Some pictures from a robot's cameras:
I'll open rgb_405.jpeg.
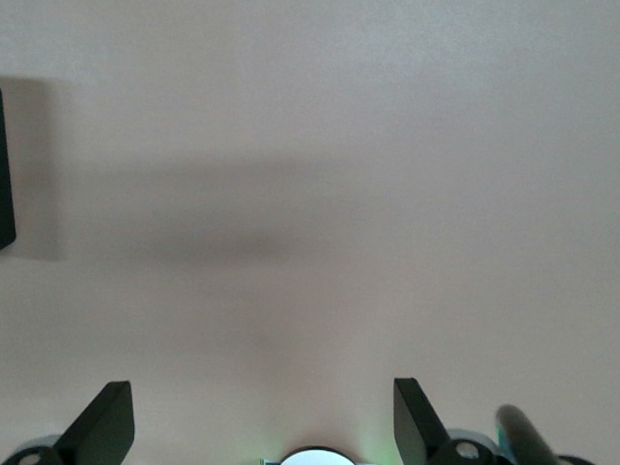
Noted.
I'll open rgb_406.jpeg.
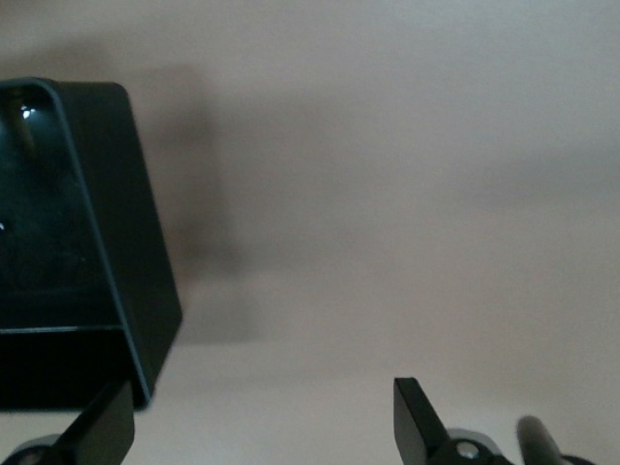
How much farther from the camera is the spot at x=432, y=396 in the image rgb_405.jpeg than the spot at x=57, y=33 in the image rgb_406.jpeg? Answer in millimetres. 348
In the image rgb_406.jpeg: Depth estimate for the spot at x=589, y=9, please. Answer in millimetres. 284
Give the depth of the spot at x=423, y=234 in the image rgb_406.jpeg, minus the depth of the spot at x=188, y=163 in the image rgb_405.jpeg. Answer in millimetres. -221
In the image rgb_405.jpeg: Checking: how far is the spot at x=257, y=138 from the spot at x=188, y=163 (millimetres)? 97
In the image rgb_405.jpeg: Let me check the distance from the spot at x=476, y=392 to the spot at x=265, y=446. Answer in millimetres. 334
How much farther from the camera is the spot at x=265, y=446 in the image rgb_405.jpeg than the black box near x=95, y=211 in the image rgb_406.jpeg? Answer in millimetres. 456
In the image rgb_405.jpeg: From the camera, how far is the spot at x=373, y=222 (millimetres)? 585
